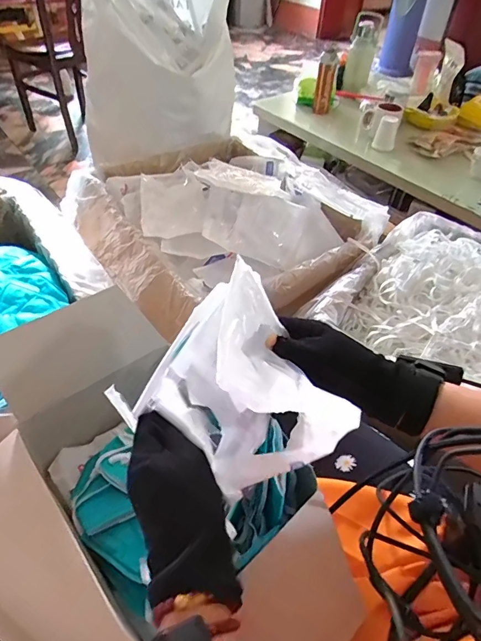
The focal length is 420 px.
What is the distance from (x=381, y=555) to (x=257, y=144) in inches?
36.18

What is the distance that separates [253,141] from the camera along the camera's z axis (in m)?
1.048

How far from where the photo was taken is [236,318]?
0.347 meters

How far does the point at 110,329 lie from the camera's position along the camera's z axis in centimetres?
47.2

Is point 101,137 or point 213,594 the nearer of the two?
point 213,594

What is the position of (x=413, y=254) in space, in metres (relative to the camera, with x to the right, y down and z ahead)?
(0.313, -0.119, 0.752)

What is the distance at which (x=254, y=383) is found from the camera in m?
0.311

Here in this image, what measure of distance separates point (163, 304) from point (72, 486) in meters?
0.319

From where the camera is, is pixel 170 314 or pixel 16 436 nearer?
pixel 16 436

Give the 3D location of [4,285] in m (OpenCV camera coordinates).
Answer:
(-0.364, -0.053, 0.642)

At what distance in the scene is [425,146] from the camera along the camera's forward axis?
4.388ft

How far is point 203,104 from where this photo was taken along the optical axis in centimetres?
94.3

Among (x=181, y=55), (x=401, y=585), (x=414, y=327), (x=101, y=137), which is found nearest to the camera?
(x=401, y=585)

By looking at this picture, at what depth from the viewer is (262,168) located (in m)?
0.998

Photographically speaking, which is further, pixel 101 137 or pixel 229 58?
pixel 101 137

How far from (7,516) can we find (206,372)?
0.845ft

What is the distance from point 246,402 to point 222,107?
3.037 ft

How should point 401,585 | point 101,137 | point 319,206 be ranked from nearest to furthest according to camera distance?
point 401,585
point 319,206
point 101,137

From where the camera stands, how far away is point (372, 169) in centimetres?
130.3

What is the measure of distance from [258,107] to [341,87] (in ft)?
1.067

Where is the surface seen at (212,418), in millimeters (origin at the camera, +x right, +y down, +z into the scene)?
(-23, 78, 333)

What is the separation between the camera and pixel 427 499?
0.883ft

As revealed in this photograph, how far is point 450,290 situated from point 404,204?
2.318 ft
